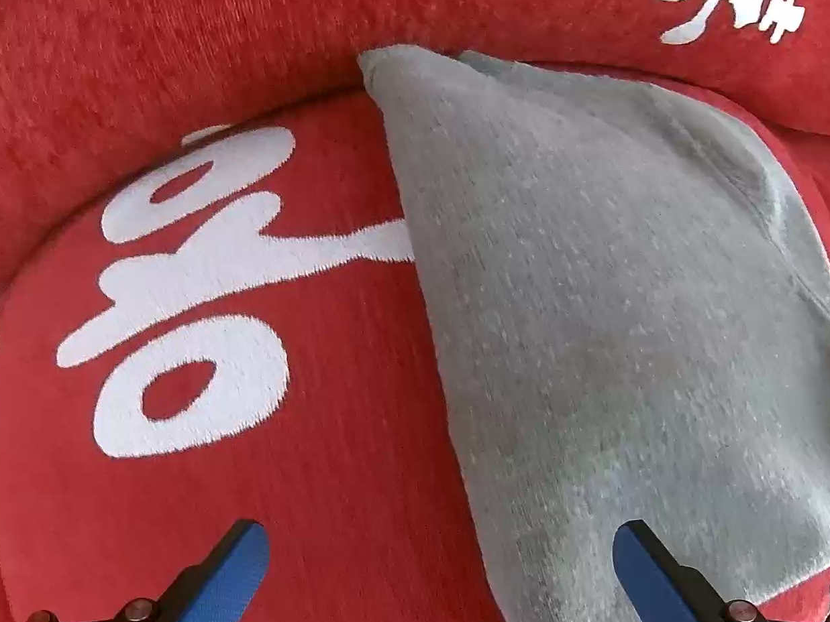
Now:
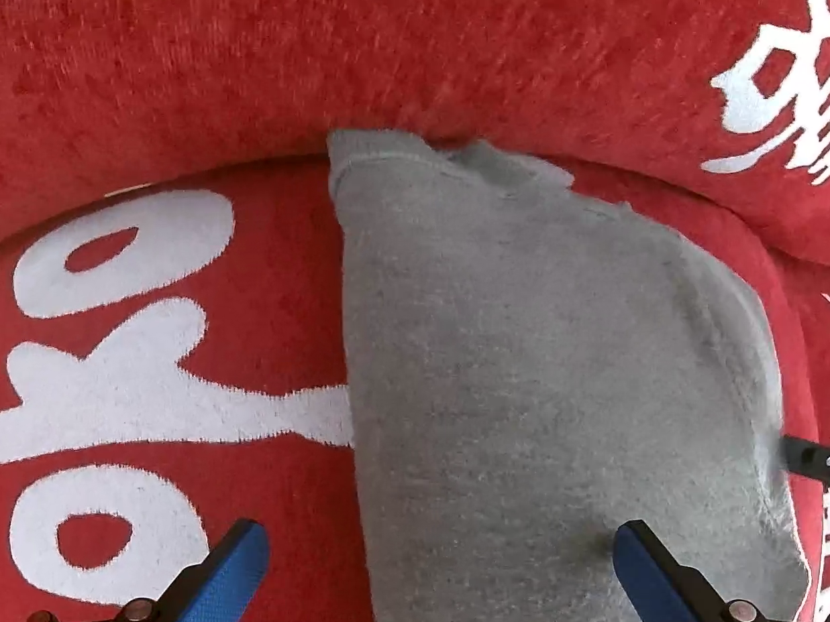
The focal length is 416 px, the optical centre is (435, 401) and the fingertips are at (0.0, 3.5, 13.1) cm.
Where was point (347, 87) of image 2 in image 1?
[364, 17]
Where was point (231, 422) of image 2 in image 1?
[307, 261]
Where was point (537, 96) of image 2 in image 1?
[501, 0]
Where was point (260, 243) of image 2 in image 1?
[317, 145]
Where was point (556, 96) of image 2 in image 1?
out of view
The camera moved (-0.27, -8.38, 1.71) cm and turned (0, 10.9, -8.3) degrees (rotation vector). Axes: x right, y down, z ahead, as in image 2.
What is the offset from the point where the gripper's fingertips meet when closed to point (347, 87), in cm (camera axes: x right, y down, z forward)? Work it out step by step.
Same point in image 1: (364, 17)
Lens distortion: too large to triangulate
Depth by eye ≈ 11.5 cm
Right of the camera ≈ -3.1 cm
Down from the camera ≈ -11.2 cm
From the fingertips = (right, down, depth) - fingertips = (-3.1, -11.2, 11.5) - (0.0, 3.5, 13.1) = (-3.1, -14.7, -1.6) cm
Is that point where the fingertips would close? no
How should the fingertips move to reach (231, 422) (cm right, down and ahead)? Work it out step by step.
Same point in image 1: (307, 261)
Lens distortion: too large to triangulate
Depth by eye ≈ 14.8 cm
Right of the camera ≈ -7.9 cm
Down from the camera ≈ 0.8 cm
From the fingertips = (right, down, depth) - fingertips = (-7.9, 0.8, 14.8) - (0.0, 3.5, 13.1) = (-7.9, -2.7, 1.7) cm
Is that point where the fingertips would close? no
